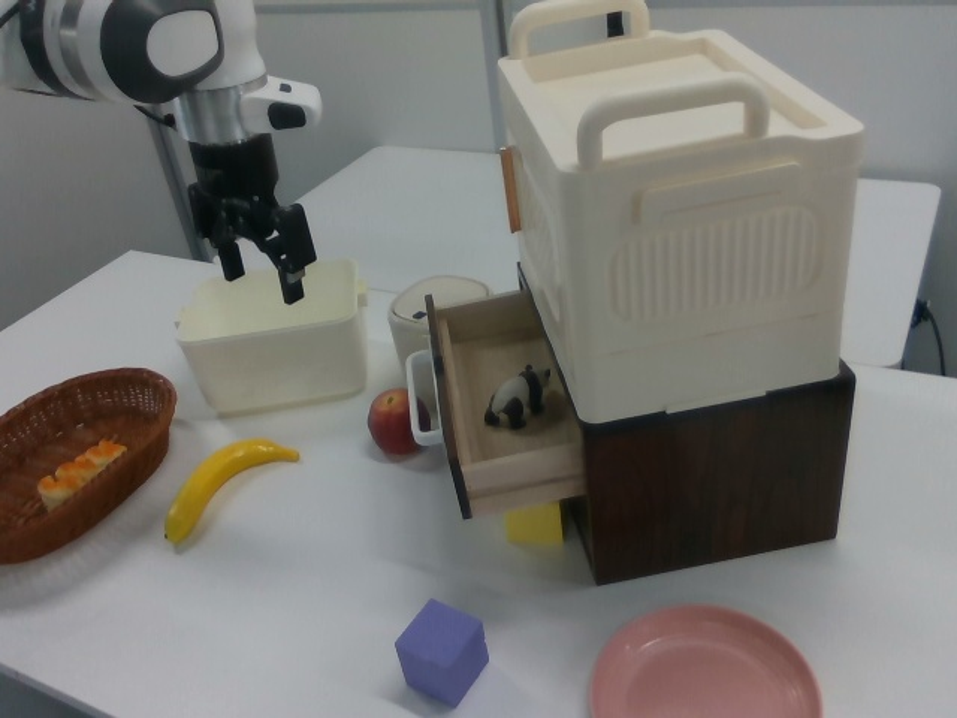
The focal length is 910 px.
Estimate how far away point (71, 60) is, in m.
0.69
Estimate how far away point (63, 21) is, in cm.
67.9
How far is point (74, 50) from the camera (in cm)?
68.0
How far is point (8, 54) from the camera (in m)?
0.71
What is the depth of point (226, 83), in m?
0.78
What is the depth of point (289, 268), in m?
0.87
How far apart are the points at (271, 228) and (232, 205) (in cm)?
4.3
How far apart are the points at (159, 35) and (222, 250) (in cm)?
28.1
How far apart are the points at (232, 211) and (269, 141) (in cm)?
8.3
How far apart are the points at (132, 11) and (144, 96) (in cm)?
6.3
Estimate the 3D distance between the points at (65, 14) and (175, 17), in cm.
8.0
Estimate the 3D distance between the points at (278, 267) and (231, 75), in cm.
18.2
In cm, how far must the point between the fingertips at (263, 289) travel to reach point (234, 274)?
4.4
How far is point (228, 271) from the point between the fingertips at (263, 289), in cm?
4.6
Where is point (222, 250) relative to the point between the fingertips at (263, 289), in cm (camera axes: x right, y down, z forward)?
-4.3, -4.0, 0.0
